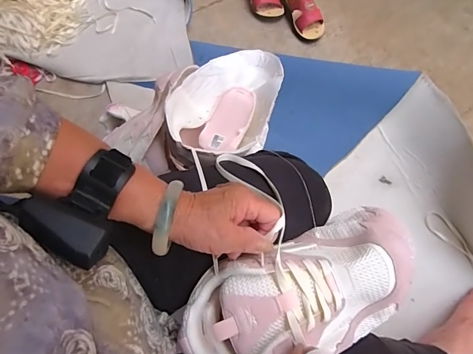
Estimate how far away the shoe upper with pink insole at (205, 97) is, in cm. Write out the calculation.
Edges: (165, 103), (274, 103)
Real size ≈ 18.2 cm
Size in pixels = 274 - 165 = 109 px
Focal length ≈ 350 px
Depth = focal length * real size / size in pixels = 350 * 18.2 / 109 = 58.4 cm
